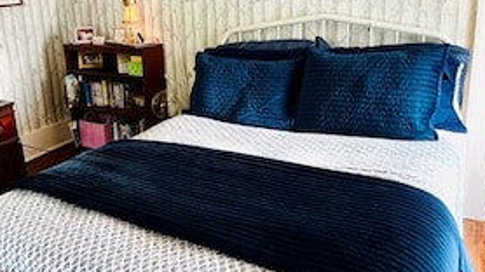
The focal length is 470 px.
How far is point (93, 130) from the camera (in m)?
3.592
